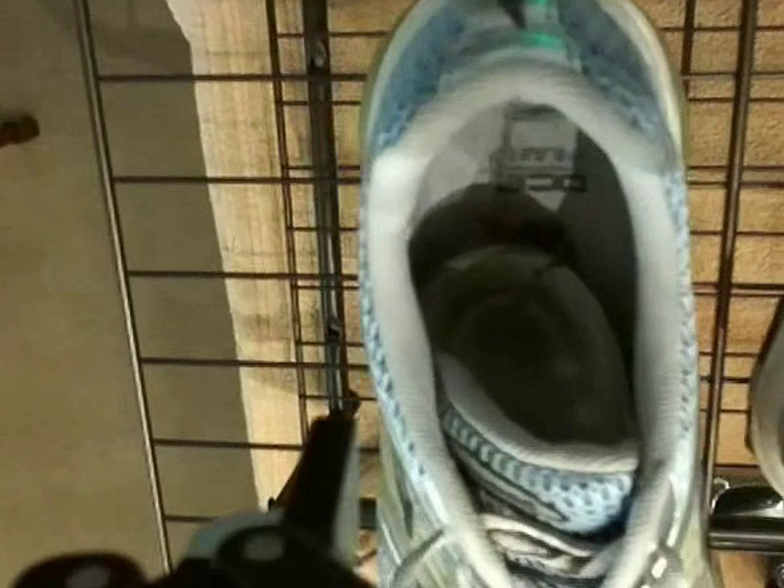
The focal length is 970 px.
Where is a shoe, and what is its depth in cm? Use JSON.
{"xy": [526, 321], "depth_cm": 25.3}
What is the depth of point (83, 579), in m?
0.106
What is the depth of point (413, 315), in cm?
20.9
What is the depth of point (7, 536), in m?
1.750
